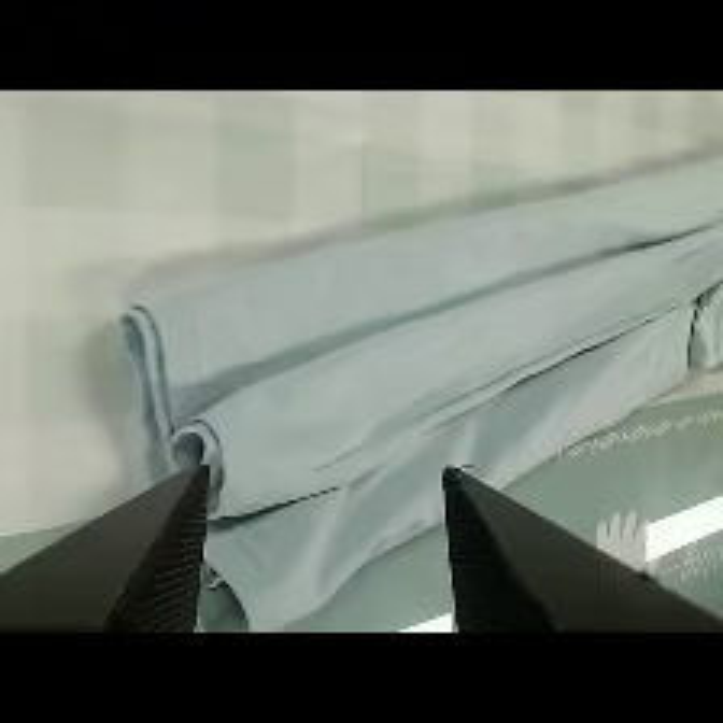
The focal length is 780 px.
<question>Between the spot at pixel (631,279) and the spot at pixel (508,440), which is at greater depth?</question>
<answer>the spot at pixel (631,279)</answer>
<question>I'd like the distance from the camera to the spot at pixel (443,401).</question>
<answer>roughly 412 mm</answer>
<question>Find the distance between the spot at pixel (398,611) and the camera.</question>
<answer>roughly 403 mm</answer>
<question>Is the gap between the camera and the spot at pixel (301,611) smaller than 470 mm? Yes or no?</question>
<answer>yes</answer>
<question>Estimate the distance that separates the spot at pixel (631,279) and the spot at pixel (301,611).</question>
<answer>roughly 318 mm</answer>
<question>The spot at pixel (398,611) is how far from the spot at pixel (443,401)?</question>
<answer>roughly 112 mm</answer>
